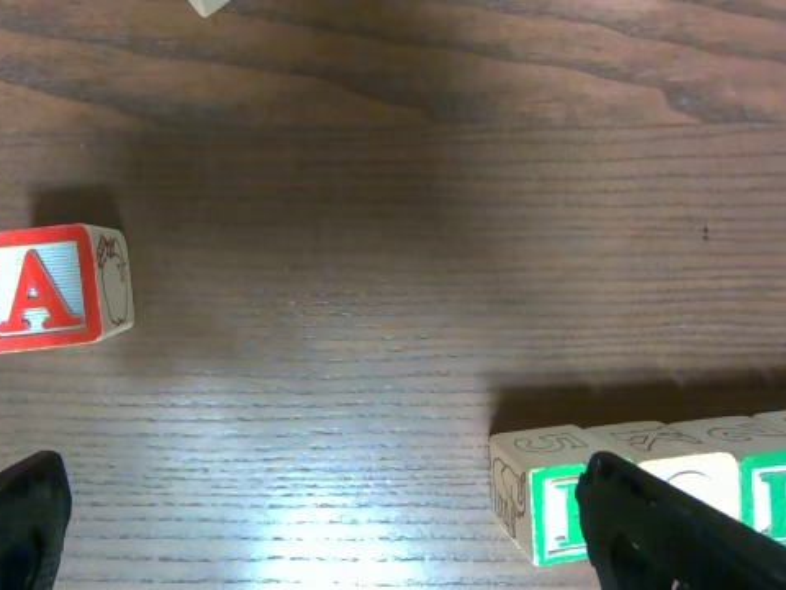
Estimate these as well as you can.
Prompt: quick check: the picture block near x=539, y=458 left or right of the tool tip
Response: right

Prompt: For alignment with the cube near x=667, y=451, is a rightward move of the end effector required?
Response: yes

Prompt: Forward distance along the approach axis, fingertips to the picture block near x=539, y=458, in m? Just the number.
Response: 0.044

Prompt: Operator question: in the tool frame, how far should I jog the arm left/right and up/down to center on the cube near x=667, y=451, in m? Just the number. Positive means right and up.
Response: (0.100, -0.035)

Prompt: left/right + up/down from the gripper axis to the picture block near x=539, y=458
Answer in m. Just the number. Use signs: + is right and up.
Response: (0.063, -0.035)

